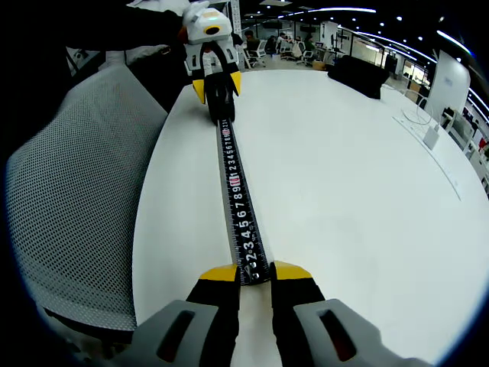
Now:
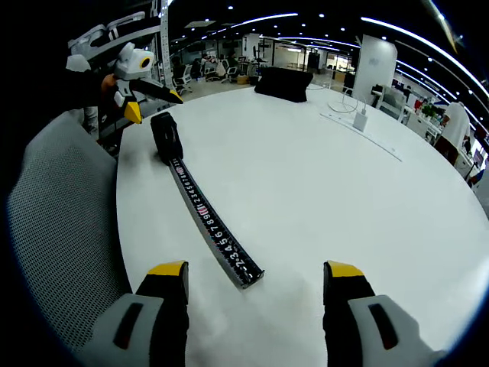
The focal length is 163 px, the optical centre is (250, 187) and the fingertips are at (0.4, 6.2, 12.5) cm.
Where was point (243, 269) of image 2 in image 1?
[252, 266]
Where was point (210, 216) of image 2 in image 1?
[240, 190]
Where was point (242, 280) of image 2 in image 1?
[244, 278]
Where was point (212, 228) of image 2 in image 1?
[236, 205]
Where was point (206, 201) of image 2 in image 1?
[242, 171]
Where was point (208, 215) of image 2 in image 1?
[239, 188]
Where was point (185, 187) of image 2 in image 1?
[224, 151]
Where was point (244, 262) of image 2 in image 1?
[256, 257]
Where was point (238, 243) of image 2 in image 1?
[259, 232]
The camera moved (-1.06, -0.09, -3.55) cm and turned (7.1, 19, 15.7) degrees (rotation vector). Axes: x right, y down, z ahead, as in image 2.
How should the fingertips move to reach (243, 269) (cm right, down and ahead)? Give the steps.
Same point in image 1: (252, 266)
Lens distortion: too large to triangulate
Depth by eye ≈ 13.8 cm
Right of the camera ≈ -0.6 cm
Down from the camera ≈ 7.6 cm
Offset = (right, down, depth) - fingertips = (-0.6, 7.6, 13.8) - (0.4, 6.2, 12.5) = (-1.0, 1.4, 1.3) cm
Between the fingers? maybe
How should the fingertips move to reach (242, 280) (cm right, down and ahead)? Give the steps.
Same point in image 1: (244, 278)
Lens distortion: noticeable, but triangulation still works here
Corrected for the turn = (244, 278) rotated by (-7.1, -19, -15.7) degrees = (217, 317)
Disparity in y = 317 - 280 = 37 px
Pixels from centre = 317 - 187 = 130 px
Depth = (focal length × move down - pixels from centre × move ahead) / disparity = (163 × (-0.09) - 130 × (-3.55)) / 37 = (-14.67 - (-461.5)) / 37 = 446.83 / 37 = 12.1 cm
Right of the camera ≈ -0.7 cm
Down from the camera ≈ 7.8 cm
Offset = (right, down, depth) - fingertips = (-0.7, 7.8, 12.1) - (0.4, 6.2, 12.5) = (-1.1, 1.6, -0.4) cm
Between the fingers? maybe
